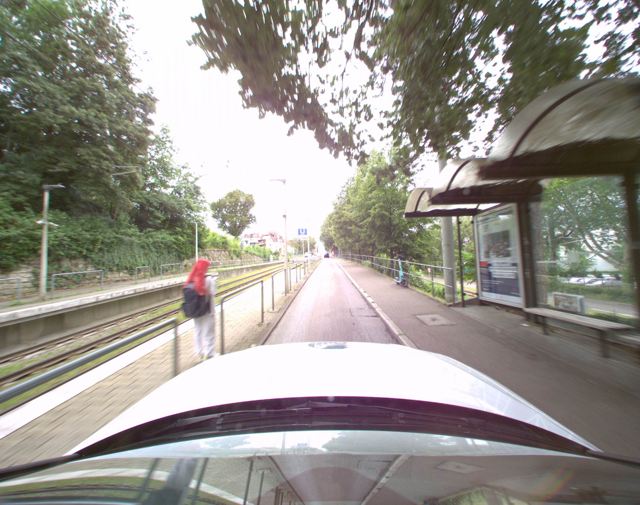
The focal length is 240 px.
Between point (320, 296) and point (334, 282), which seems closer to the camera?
point (320, 296)

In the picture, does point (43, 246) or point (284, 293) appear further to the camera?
point (43, 246)

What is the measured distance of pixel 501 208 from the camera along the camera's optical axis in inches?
192

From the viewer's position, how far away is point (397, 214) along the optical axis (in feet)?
41.4

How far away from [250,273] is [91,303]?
775 inches

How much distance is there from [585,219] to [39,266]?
1675 inches

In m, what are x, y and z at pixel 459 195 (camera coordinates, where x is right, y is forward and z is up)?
(2.47, 4.37, 1.00)

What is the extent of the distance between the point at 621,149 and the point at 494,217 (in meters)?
2.48

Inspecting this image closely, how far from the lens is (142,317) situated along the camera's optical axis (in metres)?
10.3

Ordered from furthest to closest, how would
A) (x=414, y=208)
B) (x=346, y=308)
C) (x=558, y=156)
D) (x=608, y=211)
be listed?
(x=608, y=211)
(x=346, y=308)
(x=414, y=208)
(x=558, y=156)

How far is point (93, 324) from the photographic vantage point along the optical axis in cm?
960

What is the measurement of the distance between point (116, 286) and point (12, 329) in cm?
557

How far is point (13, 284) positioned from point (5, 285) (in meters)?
0.24

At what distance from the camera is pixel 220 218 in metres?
46.6

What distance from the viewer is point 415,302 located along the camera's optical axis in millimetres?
6605

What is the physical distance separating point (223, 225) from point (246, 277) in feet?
84.7

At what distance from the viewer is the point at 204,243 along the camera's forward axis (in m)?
24.8

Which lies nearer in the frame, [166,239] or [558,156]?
[558,156]

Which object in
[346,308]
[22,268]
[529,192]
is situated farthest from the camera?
[22,268]

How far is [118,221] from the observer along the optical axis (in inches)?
660

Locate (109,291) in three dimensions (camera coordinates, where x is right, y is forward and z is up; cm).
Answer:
(-980, 1090, -182)

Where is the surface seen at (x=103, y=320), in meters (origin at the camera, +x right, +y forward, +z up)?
(-9.28, 10.06, -2.89)

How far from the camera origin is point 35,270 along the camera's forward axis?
1045 centimetres
